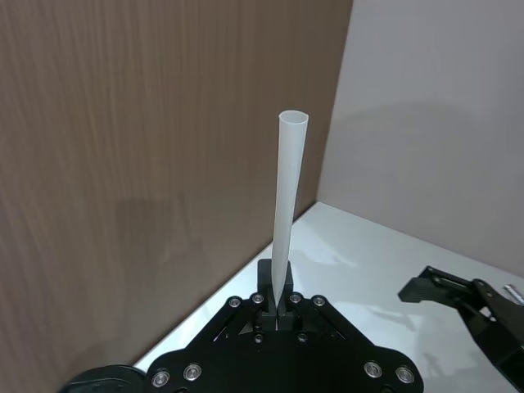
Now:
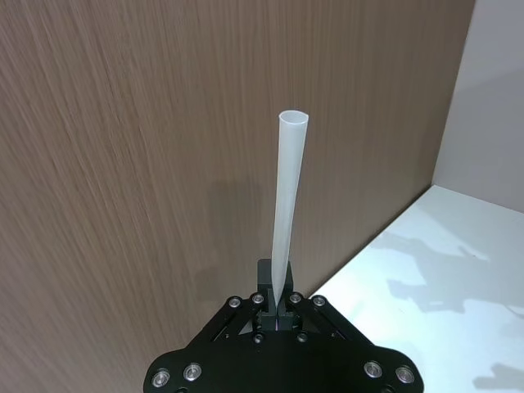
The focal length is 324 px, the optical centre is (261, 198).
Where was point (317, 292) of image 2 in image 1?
[205, 305]
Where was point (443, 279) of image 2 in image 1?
[319, 286]
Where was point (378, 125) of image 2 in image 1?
[263, 146]
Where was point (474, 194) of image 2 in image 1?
[349, 211]
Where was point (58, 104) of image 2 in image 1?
out of view
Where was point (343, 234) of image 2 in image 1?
[231, 247]
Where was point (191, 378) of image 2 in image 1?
on the gripper
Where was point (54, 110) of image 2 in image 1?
out of view
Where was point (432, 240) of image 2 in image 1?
[313, 251]
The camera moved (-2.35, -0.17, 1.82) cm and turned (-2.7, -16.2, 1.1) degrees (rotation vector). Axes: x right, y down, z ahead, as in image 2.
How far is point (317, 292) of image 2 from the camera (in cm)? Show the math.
Same point in image 1: (205, 305)
Lens distortion: small
Corrected for the turn = (205, 305) rotated by (2.7, 16.2, -1.1) degrees = (299, 288)
Disparity in x = 299 − 317 = -18 px
Pixels from centre = 299 − 261 = 38 px
Depth = (focal length × move right − pixels from centre × move ahead) / disparity = (324 × (-2.35) − 38 × 1.82) / (-18) = (-761.4 − 69.16) / (-18) = -830.56 / (-18) = 46.1 cm
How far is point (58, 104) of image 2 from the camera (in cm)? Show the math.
Same point in image 1: out of view, so can't triangulate
Estimated depth ≈ 16.5 cm
